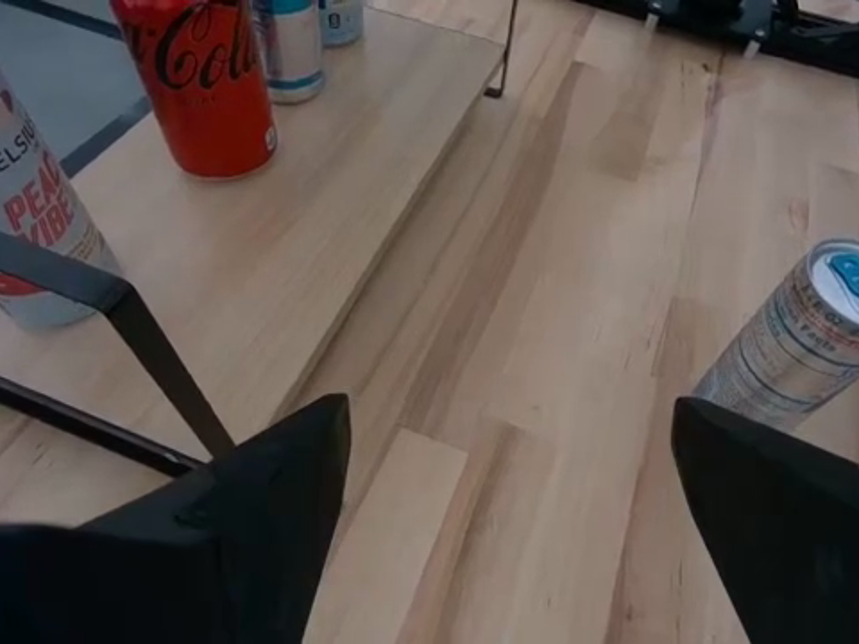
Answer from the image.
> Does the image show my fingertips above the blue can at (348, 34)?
Nope
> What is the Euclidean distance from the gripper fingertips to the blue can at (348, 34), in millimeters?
446 millimeters
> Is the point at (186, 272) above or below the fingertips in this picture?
Above
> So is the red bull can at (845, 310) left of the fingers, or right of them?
Right
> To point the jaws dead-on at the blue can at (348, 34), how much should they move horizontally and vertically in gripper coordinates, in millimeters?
112 millimeters left, 119 millimeters up
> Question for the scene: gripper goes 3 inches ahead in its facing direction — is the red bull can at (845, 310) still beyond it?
Yep
